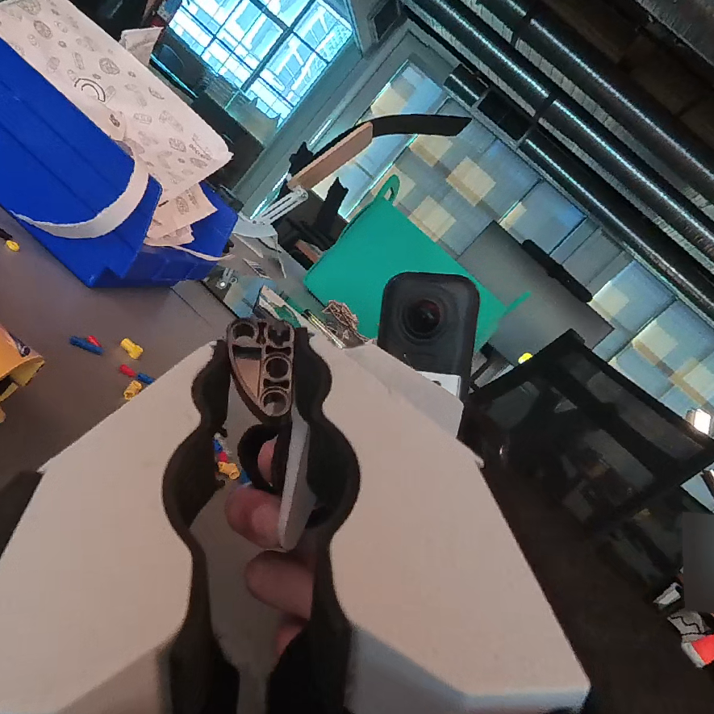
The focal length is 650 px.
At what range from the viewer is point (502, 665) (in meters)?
0.068

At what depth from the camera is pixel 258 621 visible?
12.13 inches

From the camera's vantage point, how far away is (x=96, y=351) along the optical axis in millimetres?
411

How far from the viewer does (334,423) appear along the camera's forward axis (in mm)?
105

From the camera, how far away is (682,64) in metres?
5.008
